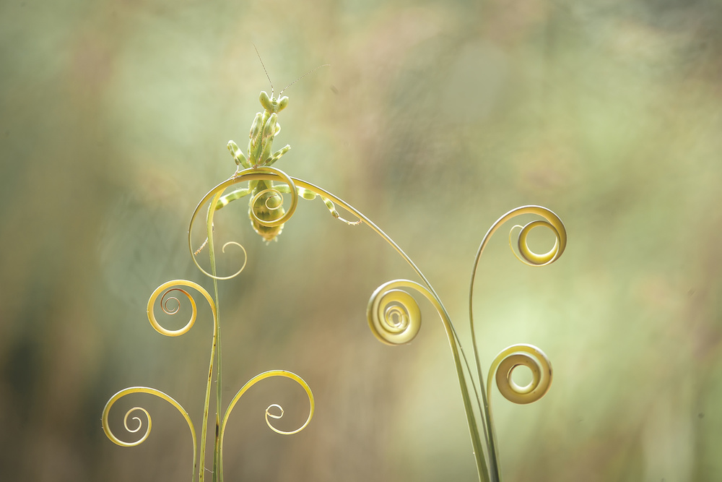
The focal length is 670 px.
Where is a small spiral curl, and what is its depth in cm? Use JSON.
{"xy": [272, 405], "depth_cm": 11.6}
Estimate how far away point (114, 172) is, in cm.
17.4
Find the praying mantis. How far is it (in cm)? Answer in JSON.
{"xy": [267, 157], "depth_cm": 12.3}
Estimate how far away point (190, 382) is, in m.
0.170
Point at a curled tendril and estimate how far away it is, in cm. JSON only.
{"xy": [228, 184], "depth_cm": 11.0}
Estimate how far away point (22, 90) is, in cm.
17.2
